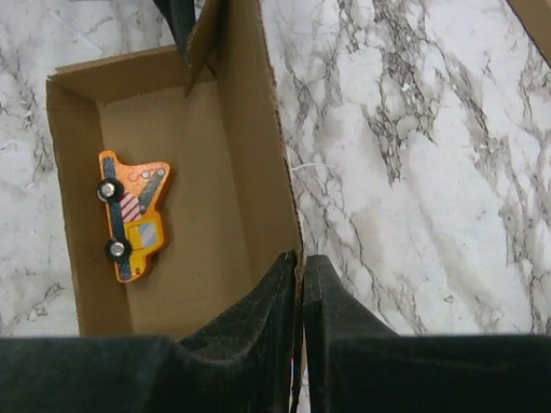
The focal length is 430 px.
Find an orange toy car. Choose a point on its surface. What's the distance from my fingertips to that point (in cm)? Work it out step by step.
Where the fingertips would meet: pixel (301, 261), depth ≈ 14.9 cm
Orange toy car: pixel (131, 190), depth ≈ 27.8 cm
Ahead = object depth − fingertip depth = 27.8 − 14.9 = 12.9 cm
Right of the fingertips ≈ -11.8 cm
Down from the fingertips ≈ -3.1 cm
Distance = √(ahead² + right² + down²) = √(12.9² + (-11.8)² + (-3.1)²) = 17.8 cm
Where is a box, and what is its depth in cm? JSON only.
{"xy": [229, 207], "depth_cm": 29.7}
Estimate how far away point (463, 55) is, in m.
0.39
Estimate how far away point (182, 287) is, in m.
0.29
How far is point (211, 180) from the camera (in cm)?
29.8
